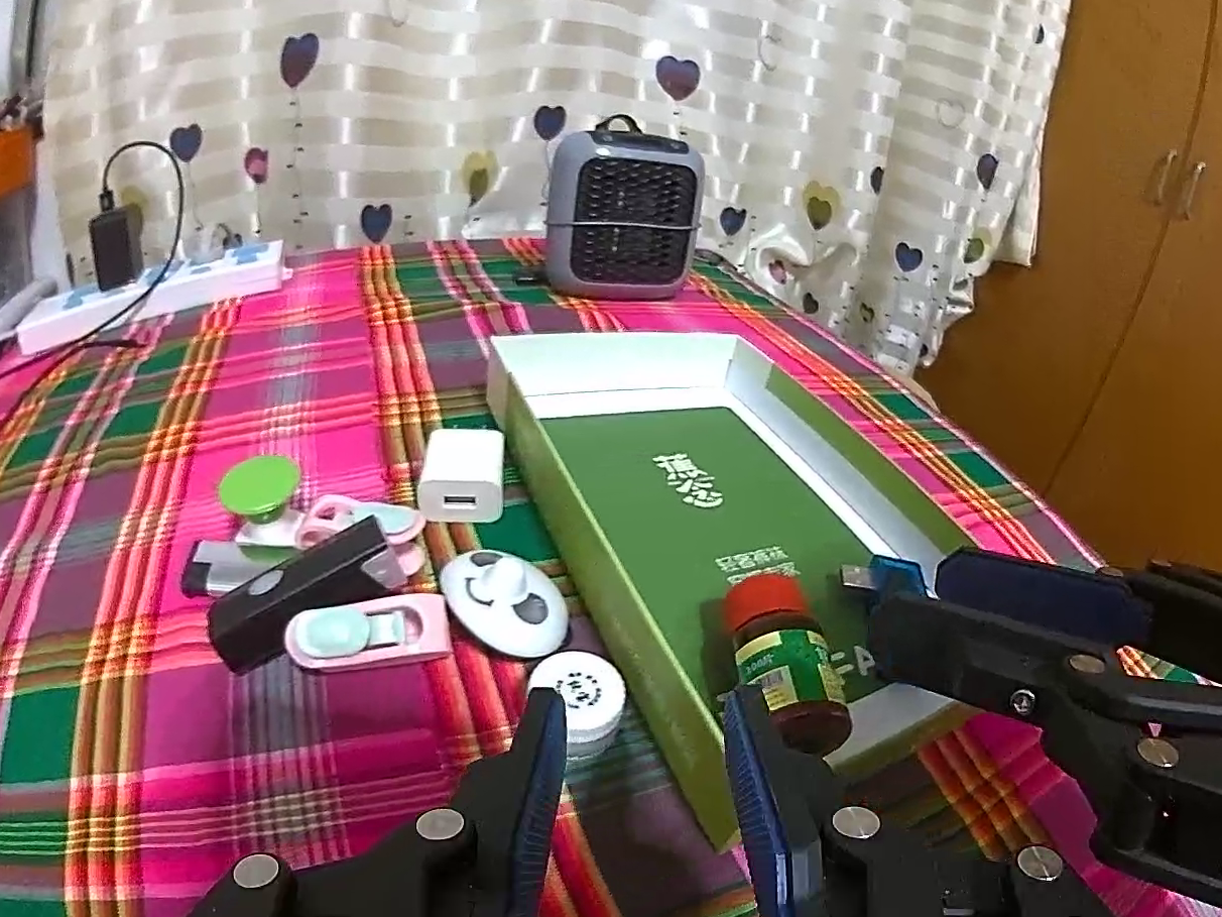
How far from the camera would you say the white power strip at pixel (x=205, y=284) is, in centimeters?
Close to 37 cm.

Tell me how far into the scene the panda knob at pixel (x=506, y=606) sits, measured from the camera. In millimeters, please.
It's about 183 mm away.

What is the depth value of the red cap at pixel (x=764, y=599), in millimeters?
190 mm.

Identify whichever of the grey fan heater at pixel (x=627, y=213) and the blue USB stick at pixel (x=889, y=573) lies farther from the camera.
I think the grey fan heater.

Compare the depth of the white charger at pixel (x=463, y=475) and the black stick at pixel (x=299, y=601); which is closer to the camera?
The black stick sits closer.

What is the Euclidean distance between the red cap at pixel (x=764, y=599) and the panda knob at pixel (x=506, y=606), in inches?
It comes to 3 in.

